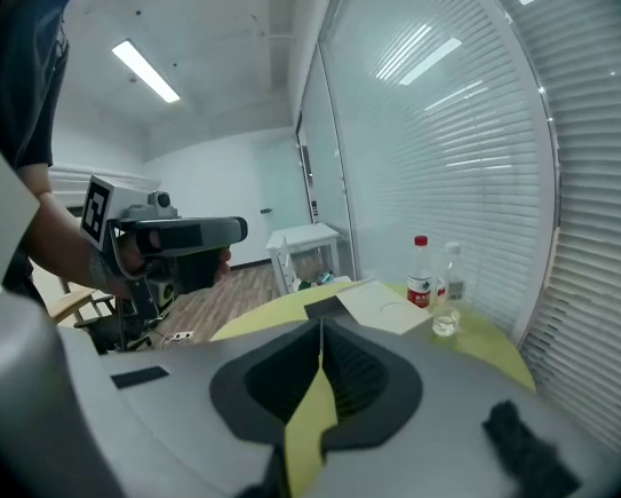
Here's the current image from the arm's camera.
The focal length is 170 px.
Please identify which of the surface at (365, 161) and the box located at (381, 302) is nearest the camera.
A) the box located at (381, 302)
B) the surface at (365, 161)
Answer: A
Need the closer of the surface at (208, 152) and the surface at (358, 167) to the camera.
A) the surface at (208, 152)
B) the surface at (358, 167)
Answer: B
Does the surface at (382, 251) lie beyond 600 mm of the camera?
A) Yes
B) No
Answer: A
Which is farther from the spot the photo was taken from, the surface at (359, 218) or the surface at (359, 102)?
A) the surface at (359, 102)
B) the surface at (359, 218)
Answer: B
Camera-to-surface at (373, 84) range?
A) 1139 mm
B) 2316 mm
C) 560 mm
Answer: C
